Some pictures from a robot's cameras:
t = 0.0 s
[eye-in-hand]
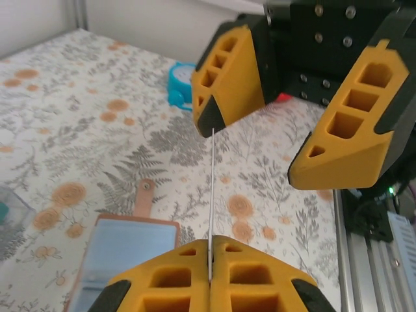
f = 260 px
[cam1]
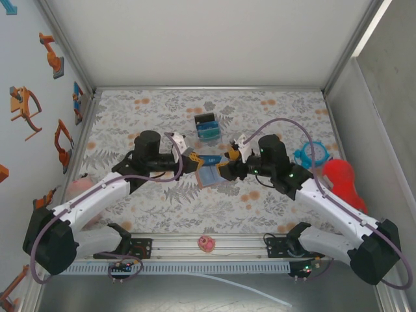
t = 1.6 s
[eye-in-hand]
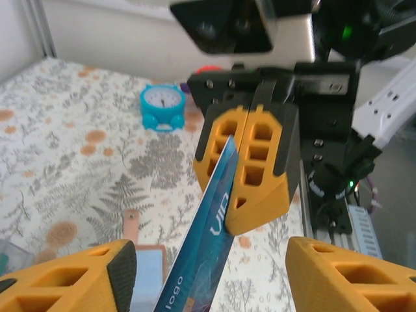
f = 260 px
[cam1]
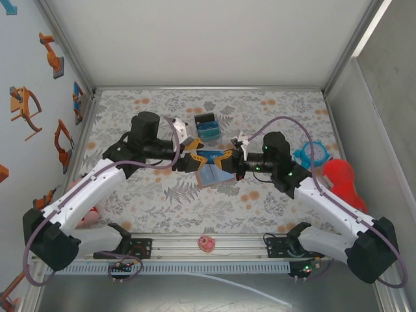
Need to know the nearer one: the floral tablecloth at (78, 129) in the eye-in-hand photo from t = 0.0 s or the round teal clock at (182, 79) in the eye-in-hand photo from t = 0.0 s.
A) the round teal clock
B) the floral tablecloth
B)

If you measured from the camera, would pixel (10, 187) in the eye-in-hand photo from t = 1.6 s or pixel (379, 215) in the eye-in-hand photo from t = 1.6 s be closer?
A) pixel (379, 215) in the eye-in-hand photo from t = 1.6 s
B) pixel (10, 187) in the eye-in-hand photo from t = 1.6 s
B)

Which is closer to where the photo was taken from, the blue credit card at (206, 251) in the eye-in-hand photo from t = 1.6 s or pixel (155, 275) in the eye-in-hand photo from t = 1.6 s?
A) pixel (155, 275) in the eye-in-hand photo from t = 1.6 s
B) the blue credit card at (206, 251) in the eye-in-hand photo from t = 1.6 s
B)

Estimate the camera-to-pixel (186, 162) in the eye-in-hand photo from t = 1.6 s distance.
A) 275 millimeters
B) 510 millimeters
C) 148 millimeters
B)

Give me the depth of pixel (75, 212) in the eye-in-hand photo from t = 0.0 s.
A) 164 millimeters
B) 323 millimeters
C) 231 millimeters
B)

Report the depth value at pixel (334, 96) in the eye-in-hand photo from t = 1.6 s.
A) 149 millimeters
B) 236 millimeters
A)

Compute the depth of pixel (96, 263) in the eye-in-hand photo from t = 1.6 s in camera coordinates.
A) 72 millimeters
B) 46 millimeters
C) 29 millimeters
A)

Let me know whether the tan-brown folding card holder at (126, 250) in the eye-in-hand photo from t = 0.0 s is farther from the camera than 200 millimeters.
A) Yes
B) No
A)

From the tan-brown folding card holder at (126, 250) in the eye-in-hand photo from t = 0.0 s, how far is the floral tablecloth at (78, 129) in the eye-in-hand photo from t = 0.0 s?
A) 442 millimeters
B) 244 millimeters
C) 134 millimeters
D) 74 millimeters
B)

